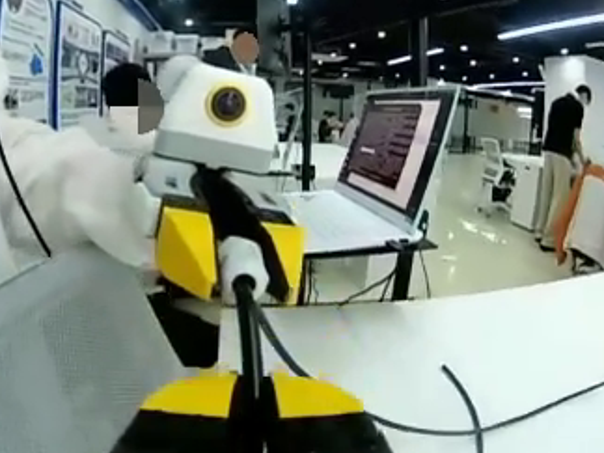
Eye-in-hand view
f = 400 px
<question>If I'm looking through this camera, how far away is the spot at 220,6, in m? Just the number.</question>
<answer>3.87</answer>
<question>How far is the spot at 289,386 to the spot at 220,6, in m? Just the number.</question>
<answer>4.62</answer>
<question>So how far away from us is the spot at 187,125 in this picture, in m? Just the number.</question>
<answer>0.23</answer>
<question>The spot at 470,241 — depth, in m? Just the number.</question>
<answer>3.32</answer>
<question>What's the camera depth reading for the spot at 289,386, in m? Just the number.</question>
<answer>0.10</answer>
